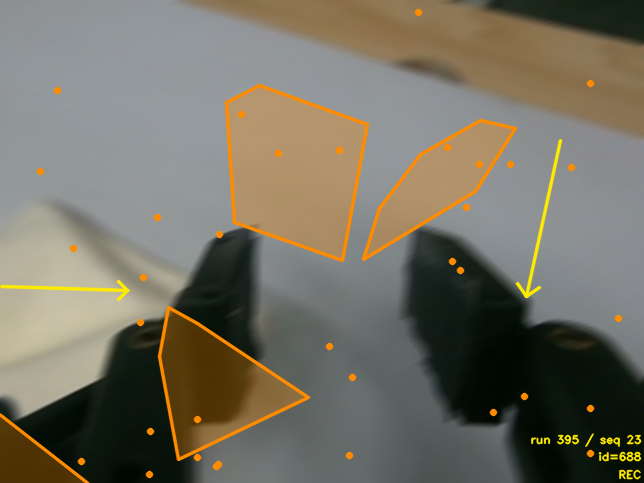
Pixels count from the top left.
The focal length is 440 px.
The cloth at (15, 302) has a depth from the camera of 16.6cm.
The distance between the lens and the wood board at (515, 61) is 26.3cm.
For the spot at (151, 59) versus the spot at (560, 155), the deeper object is the spot at (151, 59).
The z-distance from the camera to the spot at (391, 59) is 27.0cm.
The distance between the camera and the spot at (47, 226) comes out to 18.5cm.
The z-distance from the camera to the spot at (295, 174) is 19.6cm.
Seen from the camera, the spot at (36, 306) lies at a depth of 16.5cm.
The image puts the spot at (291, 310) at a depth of 16.2cm.
